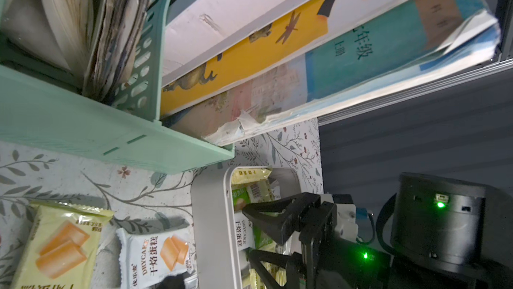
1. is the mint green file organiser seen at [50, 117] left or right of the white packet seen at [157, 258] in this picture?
Left.
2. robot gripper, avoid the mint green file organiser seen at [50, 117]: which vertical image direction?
Down.
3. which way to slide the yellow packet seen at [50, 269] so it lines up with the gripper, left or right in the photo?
Right.
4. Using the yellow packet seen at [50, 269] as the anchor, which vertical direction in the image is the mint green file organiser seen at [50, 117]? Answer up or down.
Up.
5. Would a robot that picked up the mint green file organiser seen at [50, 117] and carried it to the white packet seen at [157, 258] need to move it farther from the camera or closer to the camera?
Farther.
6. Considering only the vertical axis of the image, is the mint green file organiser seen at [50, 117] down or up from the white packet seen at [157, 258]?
Up.
